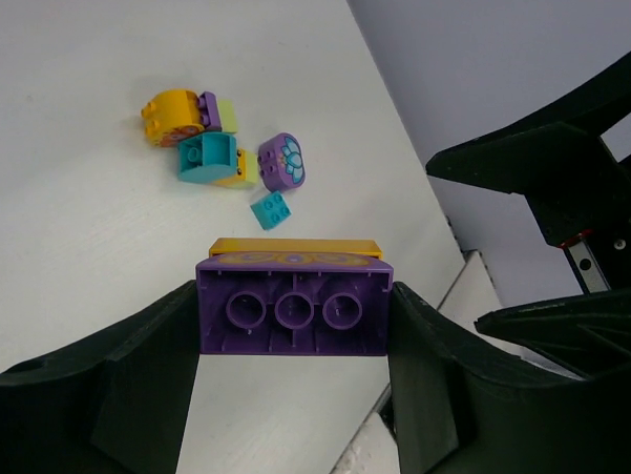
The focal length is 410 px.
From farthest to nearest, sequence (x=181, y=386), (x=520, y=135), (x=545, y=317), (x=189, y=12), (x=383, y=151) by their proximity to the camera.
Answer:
(x=383, y=151)
(x=189, y=12)
(x=520, y=135)
(x=545, y=317)
(x=181, y=386)

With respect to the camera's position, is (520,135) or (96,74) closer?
(520,135)

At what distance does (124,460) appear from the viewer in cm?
8.2

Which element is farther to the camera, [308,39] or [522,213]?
[522,213]

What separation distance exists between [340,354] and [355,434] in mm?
429

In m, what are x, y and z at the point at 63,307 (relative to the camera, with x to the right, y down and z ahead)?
(-0.198, 0.055, 0.315)

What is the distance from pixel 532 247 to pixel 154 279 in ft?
2.09

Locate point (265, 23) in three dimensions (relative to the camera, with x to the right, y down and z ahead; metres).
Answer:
(-0.062, -0.262, 0.505)

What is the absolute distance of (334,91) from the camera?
0.57 metres

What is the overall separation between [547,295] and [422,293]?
28.3 centimetres

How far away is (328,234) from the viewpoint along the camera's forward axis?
525mm

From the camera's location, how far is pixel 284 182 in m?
0.45

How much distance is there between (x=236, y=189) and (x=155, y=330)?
0.35m

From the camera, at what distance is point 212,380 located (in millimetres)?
390

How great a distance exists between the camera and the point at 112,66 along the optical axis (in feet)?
1.21

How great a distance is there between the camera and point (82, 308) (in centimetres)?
32.4

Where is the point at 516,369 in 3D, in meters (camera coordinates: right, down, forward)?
(0.036, 0.024, 0.073)

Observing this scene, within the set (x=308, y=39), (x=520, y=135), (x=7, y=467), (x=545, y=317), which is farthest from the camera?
(x=308, y=39)

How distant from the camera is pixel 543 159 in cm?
21.8

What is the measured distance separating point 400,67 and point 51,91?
52.6 cm

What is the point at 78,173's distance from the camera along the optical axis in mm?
336

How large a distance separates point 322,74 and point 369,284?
0.49 metres

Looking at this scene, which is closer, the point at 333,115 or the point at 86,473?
the point at 86,473
